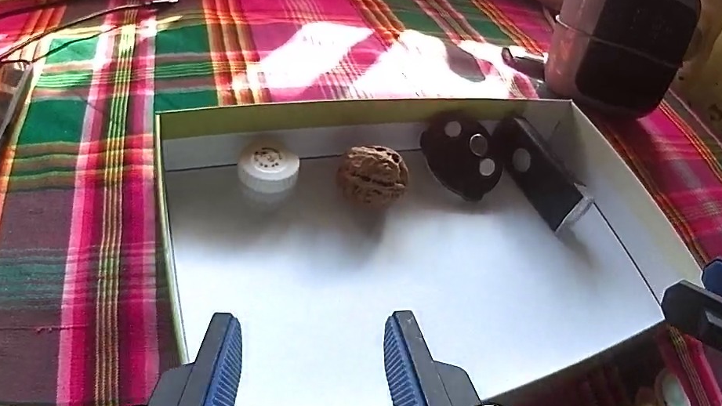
Q1. To reach the small white cap at pixel <267, 164>, does the shallow white tray at pixel <391, 282> need to go left or right, judging by the image?
A1. left

Q2. To put the walnut at the shallow white tray at pixel <391, 282>, which way in the frame must it move? Answer with up or down.
A2. down

Q3. To put the shallow white tray at pixel <391, 282> at the small white cap at pixel <267, 164>, which way in the frame must it move? Answer with up or down.
A3. up

